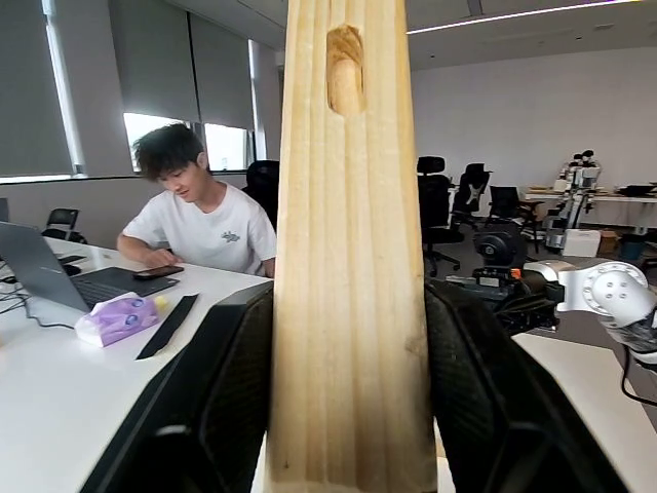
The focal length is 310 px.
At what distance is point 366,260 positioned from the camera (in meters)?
0.081

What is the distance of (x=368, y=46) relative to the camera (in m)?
0.093

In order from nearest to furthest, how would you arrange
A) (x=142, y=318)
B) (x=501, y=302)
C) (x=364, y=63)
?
(x=364, y=63), (x=501, y=302), (x=142, y=318)

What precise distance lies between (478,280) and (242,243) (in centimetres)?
97.5

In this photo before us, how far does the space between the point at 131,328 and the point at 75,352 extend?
10.0 cm

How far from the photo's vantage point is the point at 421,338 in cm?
7.5

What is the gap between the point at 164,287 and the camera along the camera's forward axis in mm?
898

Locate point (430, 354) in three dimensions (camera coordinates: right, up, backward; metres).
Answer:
(0.023, -0.022, -0.076)

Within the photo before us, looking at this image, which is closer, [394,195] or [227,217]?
[394,195]

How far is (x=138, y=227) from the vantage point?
113.6cm

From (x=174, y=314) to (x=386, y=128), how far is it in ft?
2.560

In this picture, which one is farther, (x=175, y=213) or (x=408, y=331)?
(x=175, y=213)

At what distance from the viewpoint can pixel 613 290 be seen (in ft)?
1.117

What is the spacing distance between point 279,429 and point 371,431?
21mm

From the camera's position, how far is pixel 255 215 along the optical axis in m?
1.164

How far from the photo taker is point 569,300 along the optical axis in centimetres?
35.5

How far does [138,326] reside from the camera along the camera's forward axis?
2.155 feet

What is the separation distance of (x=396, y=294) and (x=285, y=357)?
32 millimetres

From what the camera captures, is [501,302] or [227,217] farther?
[227,217]

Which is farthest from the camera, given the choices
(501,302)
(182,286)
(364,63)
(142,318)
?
(182,286)

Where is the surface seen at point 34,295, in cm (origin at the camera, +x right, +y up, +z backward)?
(-82.5, -7.8, -84.0)

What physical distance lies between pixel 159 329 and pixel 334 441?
0.721 metres

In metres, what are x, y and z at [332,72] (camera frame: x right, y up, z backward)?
(-0.002, 0.060, -0.096)
